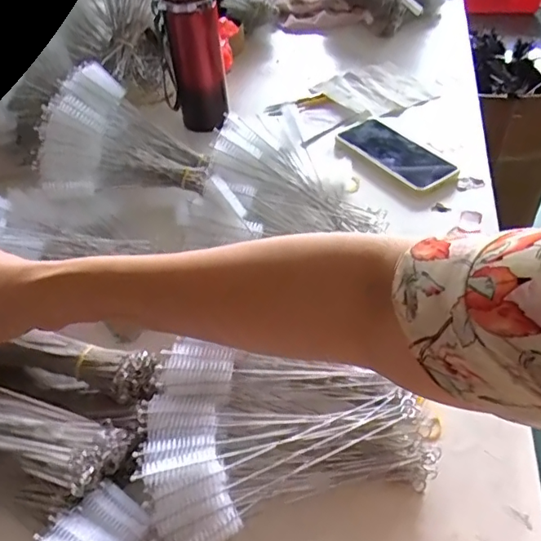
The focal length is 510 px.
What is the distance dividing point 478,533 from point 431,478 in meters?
0.045

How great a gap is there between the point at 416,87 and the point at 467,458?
59.4 cm

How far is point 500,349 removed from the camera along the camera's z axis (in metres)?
0.232

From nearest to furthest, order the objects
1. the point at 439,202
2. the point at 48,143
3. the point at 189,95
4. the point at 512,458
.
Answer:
the point at 512,458
the point at 48,143
the point at 439,202
the point at 189,95

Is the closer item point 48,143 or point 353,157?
point 48,143

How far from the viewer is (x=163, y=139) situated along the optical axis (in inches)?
24.50

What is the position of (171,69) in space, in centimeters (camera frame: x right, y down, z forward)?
(-13.3, -27.1, 68.6)

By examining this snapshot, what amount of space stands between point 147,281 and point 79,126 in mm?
312

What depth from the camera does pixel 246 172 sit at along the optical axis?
562 mm

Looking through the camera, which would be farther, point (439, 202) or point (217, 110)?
point (217, 110)

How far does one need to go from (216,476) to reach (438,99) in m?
0.638

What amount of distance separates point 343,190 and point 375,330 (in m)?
0.364

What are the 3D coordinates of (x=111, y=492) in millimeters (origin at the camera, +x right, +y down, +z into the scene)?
(-110, 153, 364)

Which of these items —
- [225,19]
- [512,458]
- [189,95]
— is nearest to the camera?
[512,458]

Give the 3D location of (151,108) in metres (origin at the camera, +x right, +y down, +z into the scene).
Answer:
(-0.169, -0.230, 0.724)

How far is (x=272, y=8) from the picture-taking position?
953 millimetres

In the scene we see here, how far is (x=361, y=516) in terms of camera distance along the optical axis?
378 millimetres

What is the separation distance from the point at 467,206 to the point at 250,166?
0.263 meters

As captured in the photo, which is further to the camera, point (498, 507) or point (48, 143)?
point (48, 143)

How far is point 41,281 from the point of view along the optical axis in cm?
31.5

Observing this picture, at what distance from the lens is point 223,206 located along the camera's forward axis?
1.697 ft

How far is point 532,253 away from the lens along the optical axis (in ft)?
0.718

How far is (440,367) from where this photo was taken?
0.269 m
